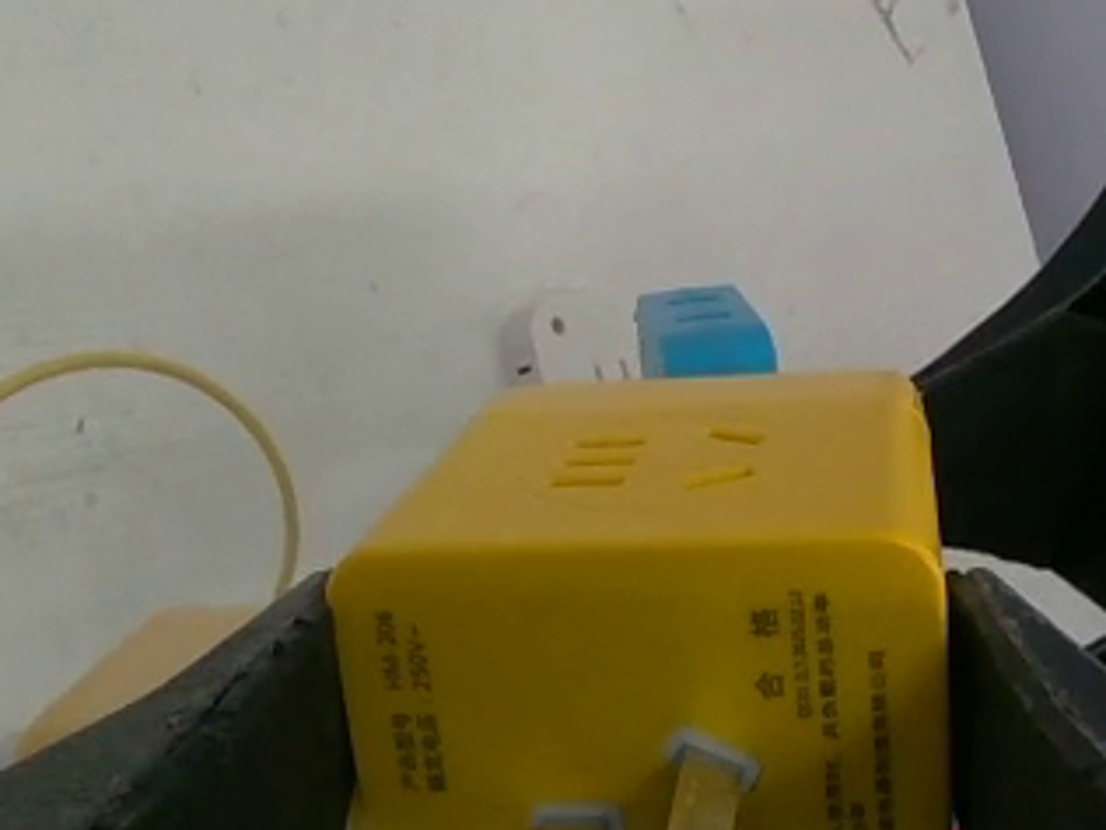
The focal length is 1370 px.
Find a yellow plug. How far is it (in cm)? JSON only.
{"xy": [649, 621], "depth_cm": 12.6}
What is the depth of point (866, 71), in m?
0.673
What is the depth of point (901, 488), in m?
0.135
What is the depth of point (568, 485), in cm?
14.2
